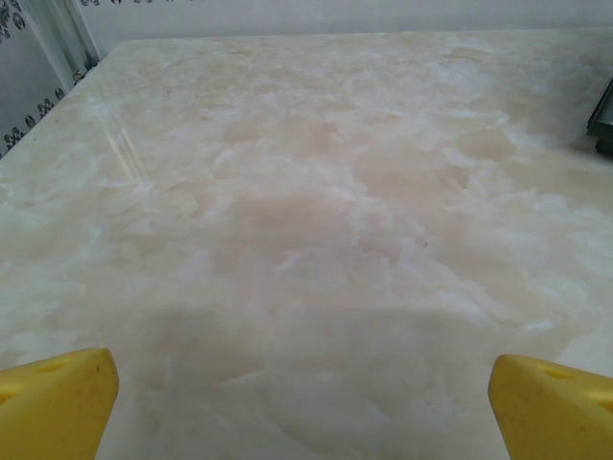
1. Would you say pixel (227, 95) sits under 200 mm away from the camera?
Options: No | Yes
No
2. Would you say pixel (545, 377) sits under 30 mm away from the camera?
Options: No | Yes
No
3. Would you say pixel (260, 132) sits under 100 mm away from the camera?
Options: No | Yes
No
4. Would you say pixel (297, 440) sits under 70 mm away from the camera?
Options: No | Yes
No
